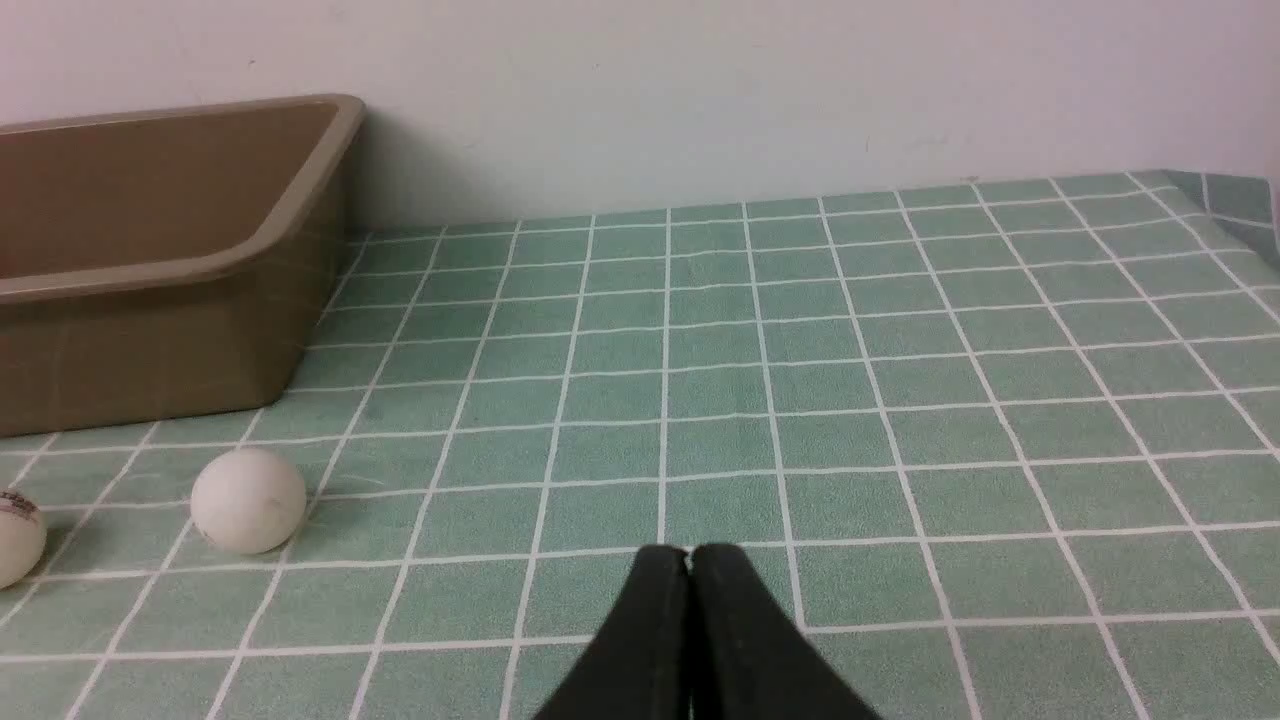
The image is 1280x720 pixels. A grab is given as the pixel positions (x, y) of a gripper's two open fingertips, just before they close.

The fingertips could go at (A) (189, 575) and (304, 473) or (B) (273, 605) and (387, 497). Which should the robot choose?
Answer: A

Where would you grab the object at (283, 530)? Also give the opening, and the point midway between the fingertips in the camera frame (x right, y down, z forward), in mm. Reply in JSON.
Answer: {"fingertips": [[184, 548], [336, 505]], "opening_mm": 57, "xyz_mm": [-156, 59, 359]}

